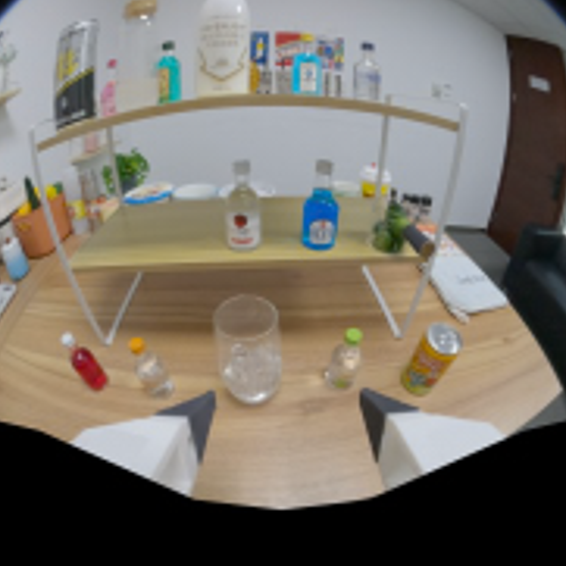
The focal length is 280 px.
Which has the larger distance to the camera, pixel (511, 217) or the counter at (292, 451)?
Pixel (511, 217)
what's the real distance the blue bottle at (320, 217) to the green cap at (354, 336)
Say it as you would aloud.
One hundred thirty-two millimetres
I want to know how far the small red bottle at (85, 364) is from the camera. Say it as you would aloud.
Two hundred seventy-six millimetres
